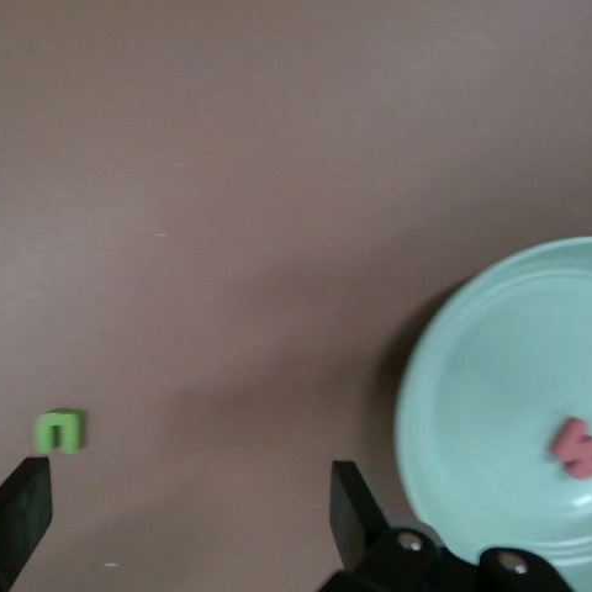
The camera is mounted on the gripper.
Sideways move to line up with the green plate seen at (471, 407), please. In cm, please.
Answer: Right: 14.9cm
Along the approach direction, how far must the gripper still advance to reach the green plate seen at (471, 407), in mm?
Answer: Around 99mm
